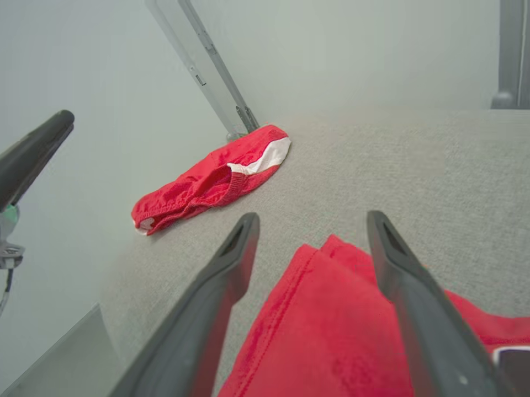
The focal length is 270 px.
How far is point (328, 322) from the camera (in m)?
0.180
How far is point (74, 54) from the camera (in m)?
0.688
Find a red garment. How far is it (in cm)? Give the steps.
Position in the image: (209, 180)
Edges: (134, 225), (290, 140)
Span in the image = sqrt((290 - 134)**2 + (225 - 140)**2) = 178 px
Physical span ~ 27.6 cm
Distance = focal length * physical span / span in the image = 270 * 27.6 / 178 = 41.9 cm
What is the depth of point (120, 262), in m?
0.444
